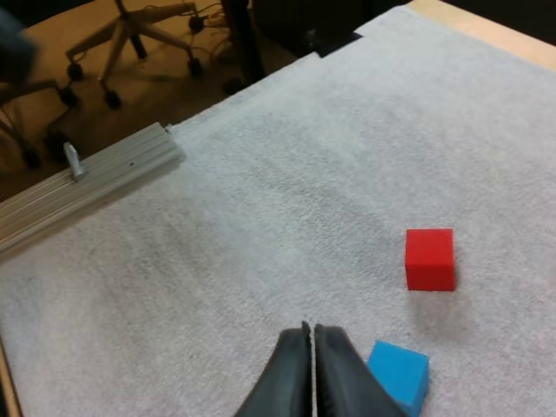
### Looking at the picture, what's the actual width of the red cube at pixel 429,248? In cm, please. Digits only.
3.7

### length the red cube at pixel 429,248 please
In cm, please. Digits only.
5.2

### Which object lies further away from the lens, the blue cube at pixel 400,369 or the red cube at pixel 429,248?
red cube

